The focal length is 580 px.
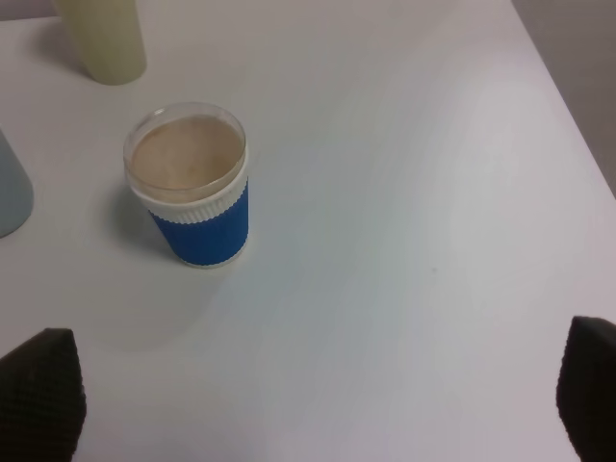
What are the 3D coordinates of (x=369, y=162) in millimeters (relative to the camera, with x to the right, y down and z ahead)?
(50, -57, 459)

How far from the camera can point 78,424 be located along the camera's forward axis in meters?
0.12

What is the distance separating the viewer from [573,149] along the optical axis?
18.22 inches

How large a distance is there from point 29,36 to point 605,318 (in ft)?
1.83

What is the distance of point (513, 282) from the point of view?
38.9cm

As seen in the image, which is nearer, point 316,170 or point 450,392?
point 450,392

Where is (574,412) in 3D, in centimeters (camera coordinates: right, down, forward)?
(5.3, 3.5, 11.6)

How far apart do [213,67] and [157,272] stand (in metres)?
0.23

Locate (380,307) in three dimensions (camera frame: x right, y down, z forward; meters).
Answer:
(0.049, 0.048, 0.379)

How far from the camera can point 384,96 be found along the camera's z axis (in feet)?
1.66

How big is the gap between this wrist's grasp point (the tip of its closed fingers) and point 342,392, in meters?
0.23

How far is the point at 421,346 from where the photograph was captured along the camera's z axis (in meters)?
0.36

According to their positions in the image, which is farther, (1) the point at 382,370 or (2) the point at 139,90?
(2) the point at 139,90

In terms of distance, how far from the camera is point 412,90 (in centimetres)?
51.0

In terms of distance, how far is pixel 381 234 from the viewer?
0.41 metres

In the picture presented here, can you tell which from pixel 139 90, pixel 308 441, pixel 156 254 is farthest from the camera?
pixel 139 90

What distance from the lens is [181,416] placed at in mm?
337

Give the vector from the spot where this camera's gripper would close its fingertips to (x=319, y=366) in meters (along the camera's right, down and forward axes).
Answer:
(0.003, 0.050, 0.234)

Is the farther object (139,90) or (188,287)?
(139,90)

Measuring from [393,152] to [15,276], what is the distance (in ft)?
0.95

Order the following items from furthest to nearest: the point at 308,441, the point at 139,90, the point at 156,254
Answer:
the point at 139,90 → the point at 156,254 → the point at 308,441

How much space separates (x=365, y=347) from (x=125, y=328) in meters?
0.15

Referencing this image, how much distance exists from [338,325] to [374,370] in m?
0.04

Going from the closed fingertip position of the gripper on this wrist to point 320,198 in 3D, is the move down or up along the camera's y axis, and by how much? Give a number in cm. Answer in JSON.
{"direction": "up", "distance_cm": 5.8}

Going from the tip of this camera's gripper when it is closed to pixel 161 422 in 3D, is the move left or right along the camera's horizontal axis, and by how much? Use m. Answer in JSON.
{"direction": "left", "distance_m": 0.088}

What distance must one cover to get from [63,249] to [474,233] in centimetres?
29.2

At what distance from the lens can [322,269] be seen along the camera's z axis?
39.8 centimetres
